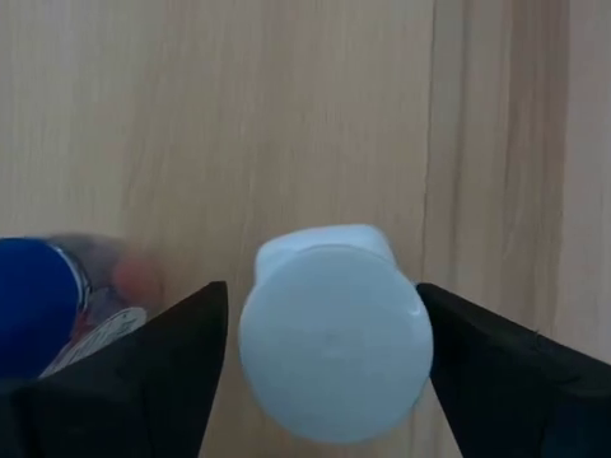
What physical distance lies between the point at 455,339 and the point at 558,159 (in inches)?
6.21

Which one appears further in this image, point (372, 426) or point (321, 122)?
point (321, 122)

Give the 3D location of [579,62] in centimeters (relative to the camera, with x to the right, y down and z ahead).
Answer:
(13.5, -8.2, 20.7)

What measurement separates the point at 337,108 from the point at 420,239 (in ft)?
0.20

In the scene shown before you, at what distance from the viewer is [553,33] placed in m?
0.21

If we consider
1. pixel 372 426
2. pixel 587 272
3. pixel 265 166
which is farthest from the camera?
pixel 587 272

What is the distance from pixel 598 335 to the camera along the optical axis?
7.81 inches

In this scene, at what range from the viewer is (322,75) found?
0.551ft

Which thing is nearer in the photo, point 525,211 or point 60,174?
point 60,174

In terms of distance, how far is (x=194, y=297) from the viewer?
9.3 centimetres

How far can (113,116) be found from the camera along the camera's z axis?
170mm

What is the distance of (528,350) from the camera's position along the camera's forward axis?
7.1 cm

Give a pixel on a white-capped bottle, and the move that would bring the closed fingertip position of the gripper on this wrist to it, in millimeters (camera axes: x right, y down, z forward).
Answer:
(335, 333), offset (-1, 0, -31)

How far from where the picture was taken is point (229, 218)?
165 millimetres

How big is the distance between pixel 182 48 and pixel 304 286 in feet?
0.45

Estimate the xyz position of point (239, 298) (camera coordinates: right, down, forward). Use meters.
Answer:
(-0.026, 0.028, 0.163)

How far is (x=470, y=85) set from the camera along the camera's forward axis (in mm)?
209

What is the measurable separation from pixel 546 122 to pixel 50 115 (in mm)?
231
